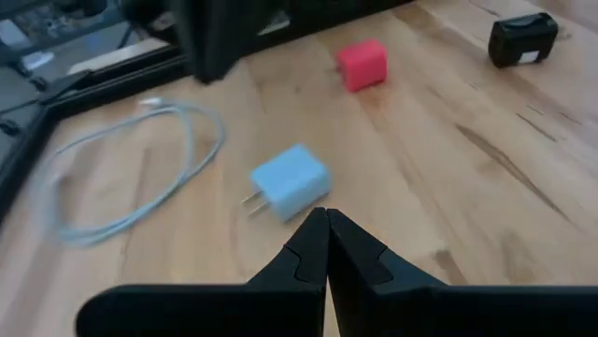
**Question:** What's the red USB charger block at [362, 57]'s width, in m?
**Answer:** Probably around 0.044 meters.

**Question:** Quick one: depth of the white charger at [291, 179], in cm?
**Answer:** Looks like 20.9 centimeters.

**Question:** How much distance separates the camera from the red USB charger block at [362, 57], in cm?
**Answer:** I'd estimate 28.5 centimeters.

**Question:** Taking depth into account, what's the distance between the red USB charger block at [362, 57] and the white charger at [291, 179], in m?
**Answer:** Straight line: 0.150 meters.

